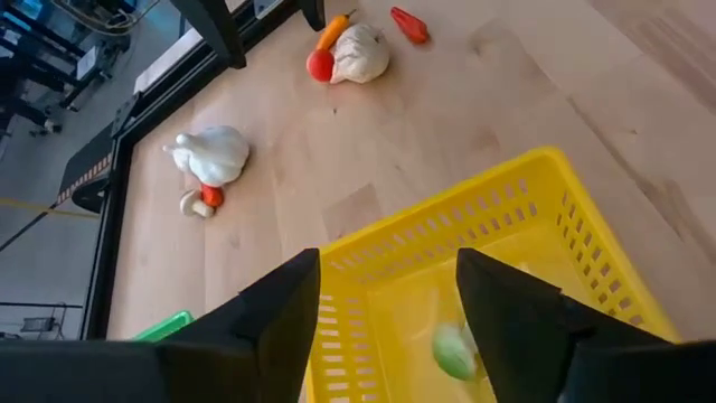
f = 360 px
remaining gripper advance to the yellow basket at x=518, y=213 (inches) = 3.3
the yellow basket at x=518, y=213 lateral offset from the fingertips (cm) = right: 7.4
